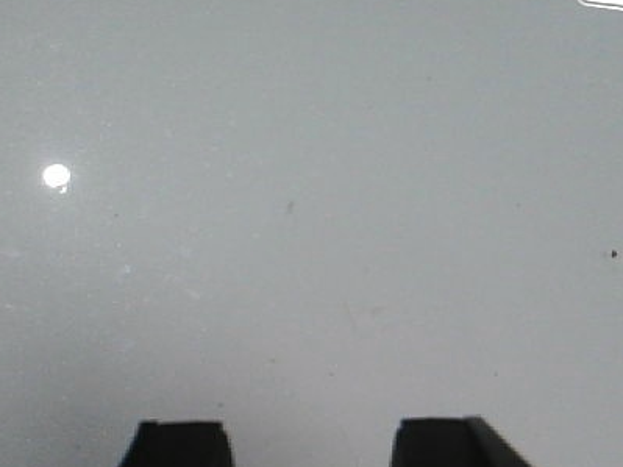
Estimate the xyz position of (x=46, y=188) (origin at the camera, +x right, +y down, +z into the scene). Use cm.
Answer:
(-11.9, -2.0, 34.4)

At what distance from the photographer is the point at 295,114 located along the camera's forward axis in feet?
1.236

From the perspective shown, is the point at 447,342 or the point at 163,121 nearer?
the point at 447,342

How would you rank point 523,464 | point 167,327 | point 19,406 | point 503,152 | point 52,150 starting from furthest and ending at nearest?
point 503,152 → point 52,150 → point 167,327 → point 19,406 → point 523,464

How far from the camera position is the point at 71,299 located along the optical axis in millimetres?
321

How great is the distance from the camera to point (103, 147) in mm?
357

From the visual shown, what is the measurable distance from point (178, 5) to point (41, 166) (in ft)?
0.377

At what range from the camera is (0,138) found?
353 mm

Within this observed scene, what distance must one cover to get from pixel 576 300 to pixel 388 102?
0.131 m

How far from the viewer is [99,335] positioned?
0.315m

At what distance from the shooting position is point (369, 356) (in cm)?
32.2

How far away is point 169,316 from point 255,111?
11.3 cm

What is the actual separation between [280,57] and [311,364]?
16.2cm

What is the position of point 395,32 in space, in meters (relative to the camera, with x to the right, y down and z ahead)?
(0.044, -0.105, 0.408)

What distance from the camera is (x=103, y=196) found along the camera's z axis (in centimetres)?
34.5

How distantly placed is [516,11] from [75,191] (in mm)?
250

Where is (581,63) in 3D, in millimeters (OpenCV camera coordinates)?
(140, -88, 411)

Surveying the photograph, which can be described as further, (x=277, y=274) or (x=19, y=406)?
(x=277, y=274)

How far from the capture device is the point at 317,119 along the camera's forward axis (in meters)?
0.377

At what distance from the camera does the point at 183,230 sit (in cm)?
34.1

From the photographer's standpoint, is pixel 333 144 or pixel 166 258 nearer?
pixel 166 258

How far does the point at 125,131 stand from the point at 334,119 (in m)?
0.100

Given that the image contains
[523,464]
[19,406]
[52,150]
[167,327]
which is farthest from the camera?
[52,150]
